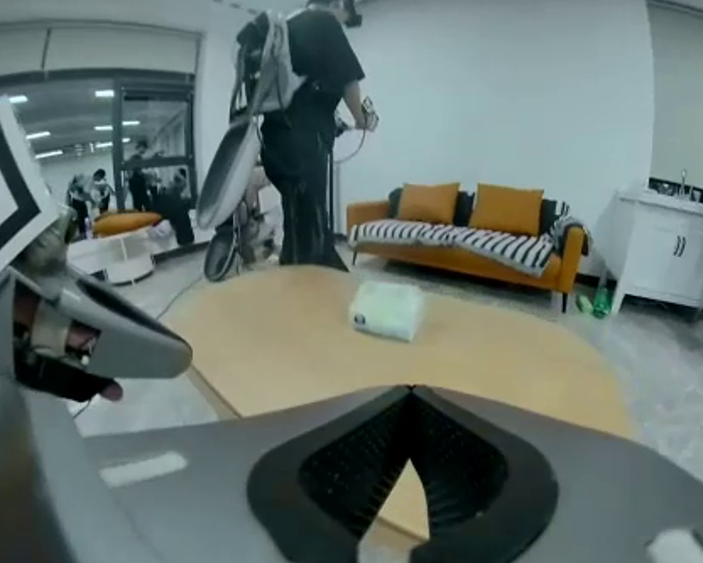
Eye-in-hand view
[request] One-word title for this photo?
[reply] Robotics
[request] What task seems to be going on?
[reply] Reaching for a white packet
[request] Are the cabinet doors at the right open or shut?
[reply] Shut
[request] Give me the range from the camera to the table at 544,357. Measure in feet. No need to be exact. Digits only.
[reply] 1
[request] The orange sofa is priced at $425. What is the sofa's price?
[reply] The sofa is priced at $425.
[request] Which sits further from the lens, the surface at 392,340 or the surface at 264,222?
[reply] surface at 264,222
